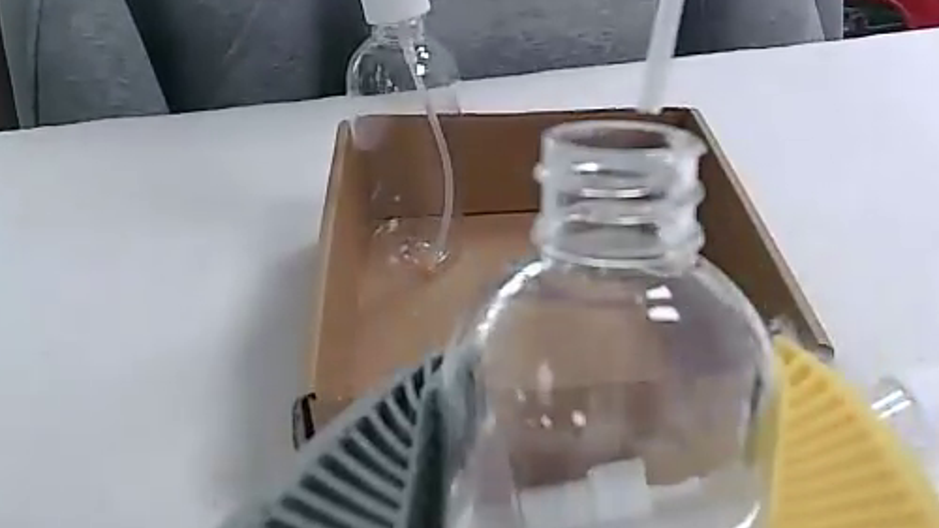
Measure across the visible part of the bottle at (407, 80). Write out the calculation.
Real size ≈ 4.5 cm
Edge pixels: (347, 82), (458, 79)
Size in pixels = √((458 - 347)² + (82 - 79)²) = 111 px
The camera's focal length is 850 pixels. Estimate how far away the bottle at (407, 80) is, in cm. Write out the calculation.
Depth = focal length × real size / size in pixels = 850 × 4.5 / 111 = 34.5 cm
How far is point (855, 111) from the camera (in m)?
0.514
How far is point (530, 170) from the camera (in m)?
0.403
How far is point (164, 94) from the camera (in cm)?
61.0
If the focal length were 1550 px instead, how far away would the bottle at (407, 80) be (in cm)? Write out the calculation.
Depth = focal length × real size / size in pixels = 1550 × 4.5 / 111 = 62.8 cm
